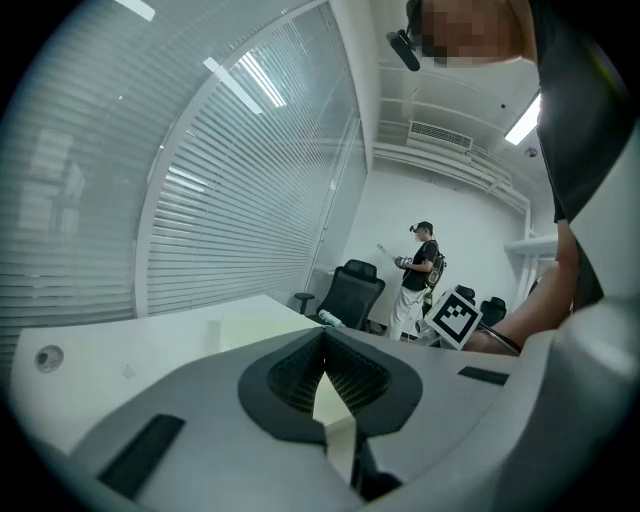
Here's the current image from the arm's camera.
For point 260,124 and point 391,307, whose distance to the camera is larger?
point 391,307
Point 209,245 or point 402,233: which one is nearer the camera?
point 209,245
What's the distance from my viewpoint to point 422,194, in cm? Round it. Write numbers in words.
two hundred one centimetres
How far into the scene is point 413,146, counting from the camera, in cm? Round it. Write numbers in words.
one hundred sixty-six centimetres
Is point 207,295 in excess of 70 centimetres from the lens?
nope
